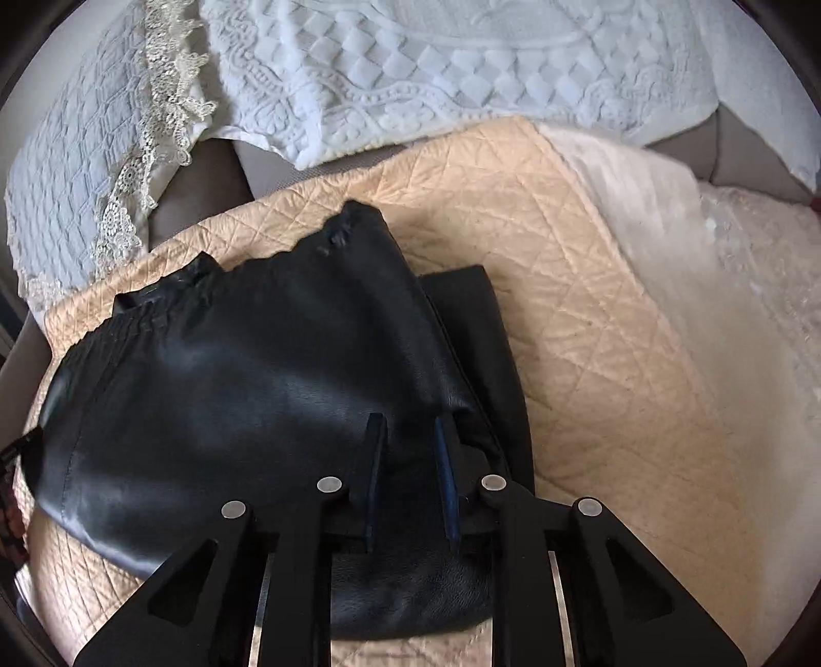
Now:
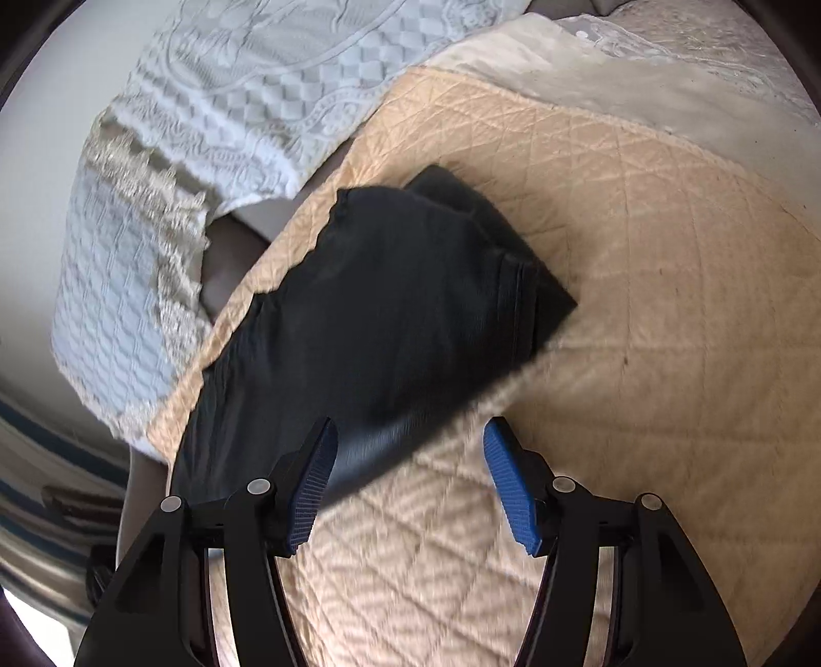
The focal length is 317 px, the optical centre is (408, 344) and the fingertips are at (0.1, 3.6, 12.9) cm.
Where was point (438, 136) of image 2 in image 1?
[502, 224]
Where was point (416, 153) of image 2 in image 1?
[465, 224]
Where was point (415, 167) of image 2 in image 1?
[455, 241]
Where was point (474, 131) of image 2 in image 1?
[545, 250]
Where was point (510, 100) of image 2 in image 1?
[604, 244]
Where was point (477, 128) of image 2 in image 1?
[551, 251]
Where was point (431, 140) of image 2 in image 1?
[490, 221]
